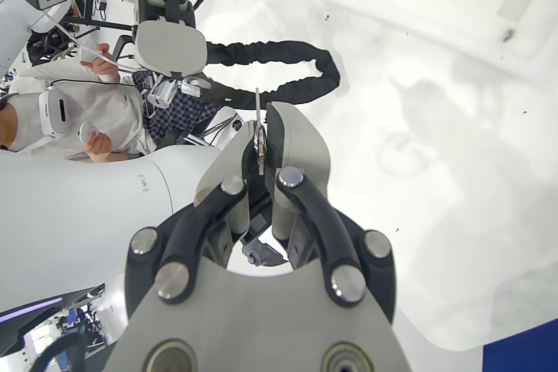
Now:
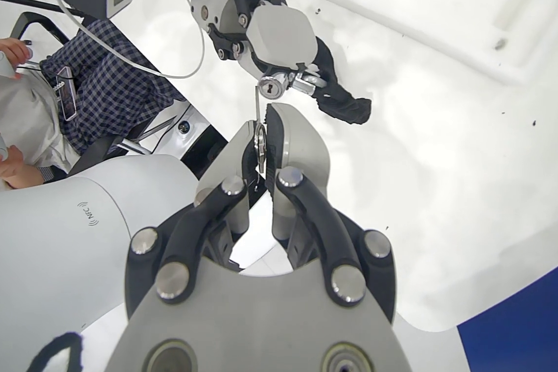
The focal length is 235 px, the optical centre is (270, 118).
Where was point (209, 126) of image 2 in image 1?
hidden
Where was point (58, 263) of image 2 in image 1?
[120, 214]
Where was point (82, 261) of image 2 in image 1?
[137, 216]
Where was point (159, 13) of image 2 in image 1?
[207, 31]
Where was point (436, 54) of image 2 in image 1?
[443, 50]
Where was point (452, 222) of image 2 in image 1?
[466, 231]
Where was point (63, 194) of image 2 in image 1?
[131, 168]
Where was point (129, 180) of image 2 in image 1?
[177, 163]
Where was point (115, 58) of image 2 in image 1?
hidden
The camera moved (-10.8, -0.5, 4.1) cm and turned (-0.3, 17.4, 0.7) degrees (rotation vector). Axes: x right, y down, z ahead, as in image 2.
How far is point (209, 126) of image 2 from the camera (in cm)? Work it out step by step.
Match in image 1: hidden, so can't triangulate
Depth: about 80.6 cm
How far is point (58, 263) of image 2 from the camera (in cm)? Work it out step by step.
Match in image 1: (120, 214)
Lens distortion: too large to triangulate
Depth: about 25.4 cm
